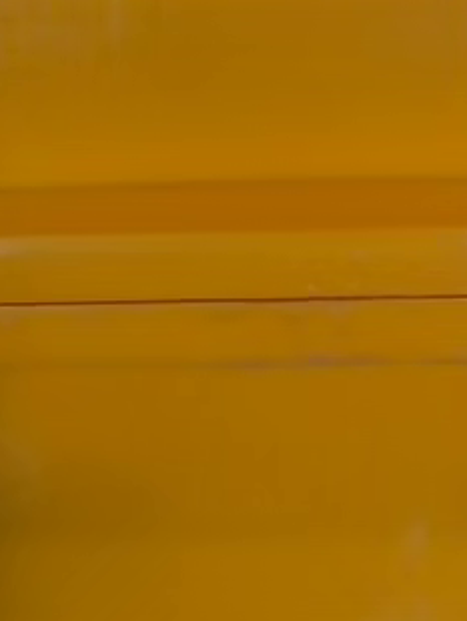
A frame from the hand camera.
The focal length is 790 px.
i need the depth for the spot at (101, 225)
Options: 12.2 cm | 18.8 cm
18.8 cm
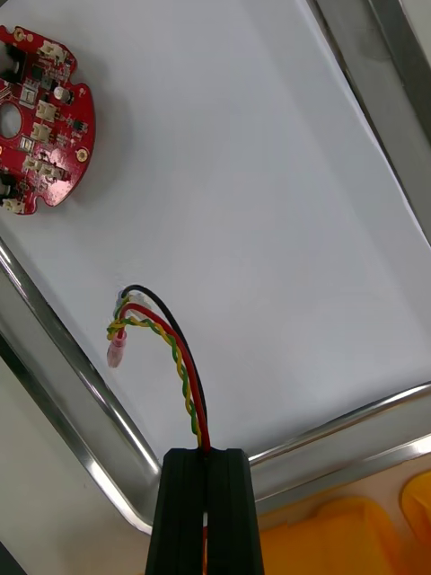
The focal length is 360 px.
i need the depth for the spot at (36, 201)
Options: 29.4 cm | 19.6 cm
19.6 cm
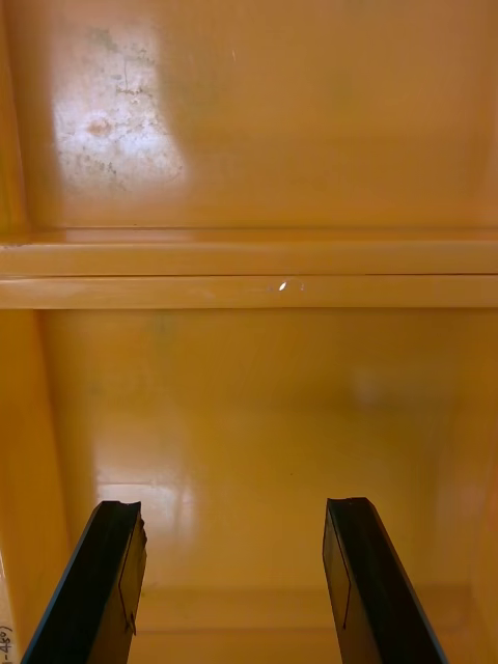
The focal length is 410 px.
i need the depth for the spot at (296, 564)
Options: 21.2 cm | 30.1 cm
30.1 cm
